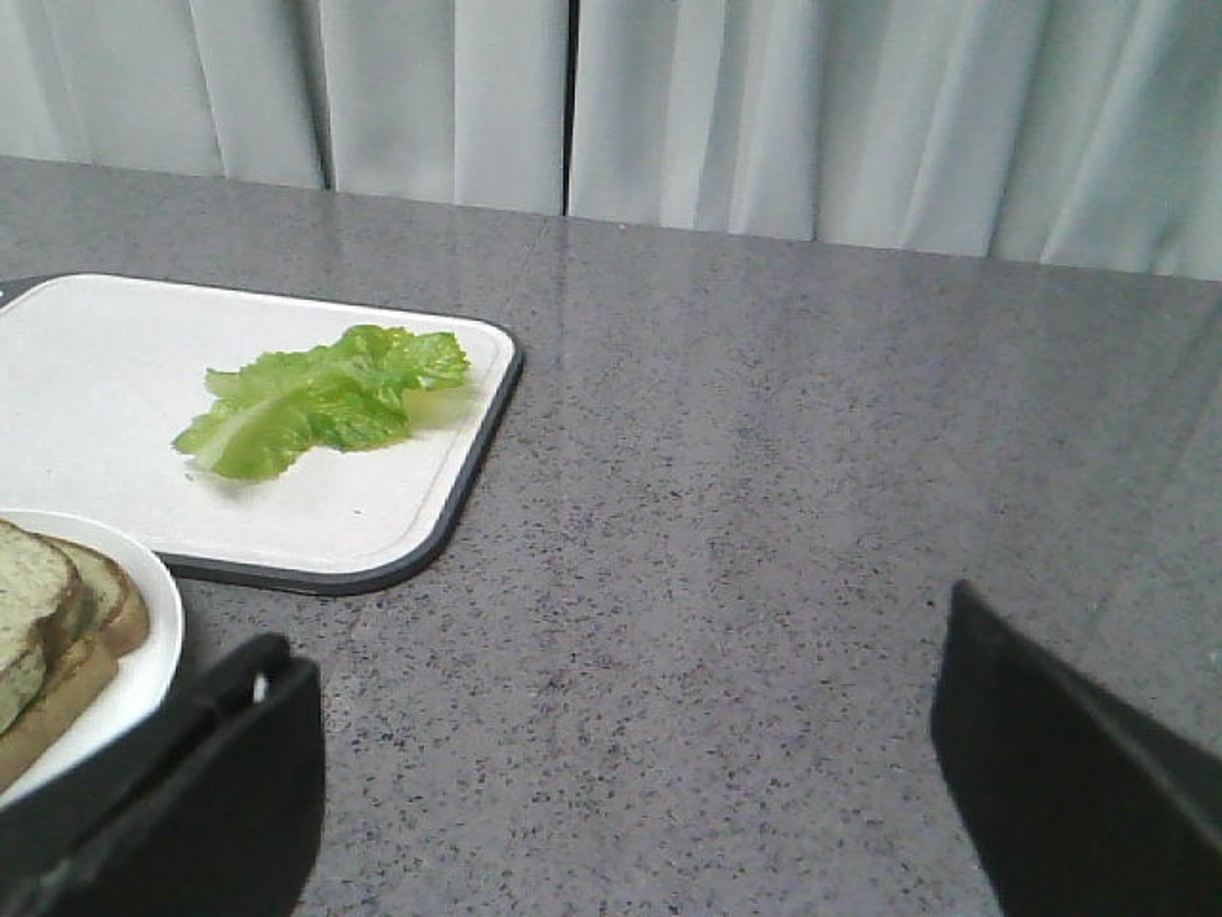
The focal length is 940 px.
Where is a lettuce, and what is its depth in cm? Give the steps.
Location: (333, 396)
Edges: (173, 445), (465, 357)
Size in pixels = √((465 − 173)² + (445 − 357)²) = 305 px
Actual size ≈ 14.8 cm
Distance from the camera = focal length × actual size / size in pixels = 940 × 14.8 / 305 = 45.6 cm
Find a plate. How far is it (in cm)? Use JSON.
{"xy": [138, 688], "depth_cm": 32.9}
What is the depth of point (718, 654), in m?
0.375
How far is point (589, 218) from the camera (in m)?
0.768
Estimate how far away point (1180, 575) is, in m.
0.435
